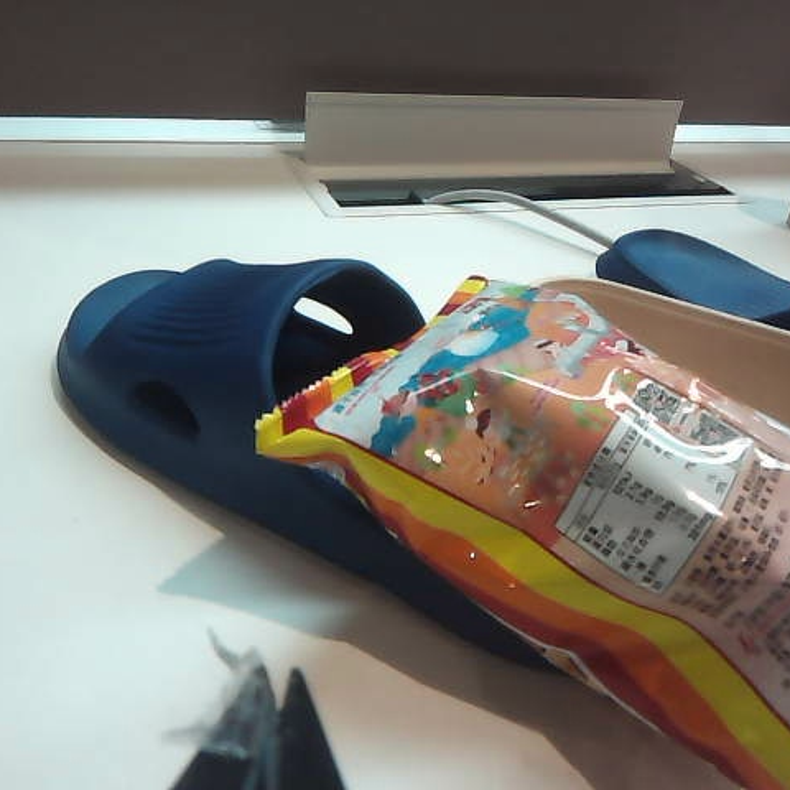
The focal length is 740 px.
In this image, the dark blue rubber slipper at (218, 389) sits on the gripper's left.
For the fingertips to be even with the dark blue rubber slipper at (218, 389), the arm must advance 17.0 centimeters.
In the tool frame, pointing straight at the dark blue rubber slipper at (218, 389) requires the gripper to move down.
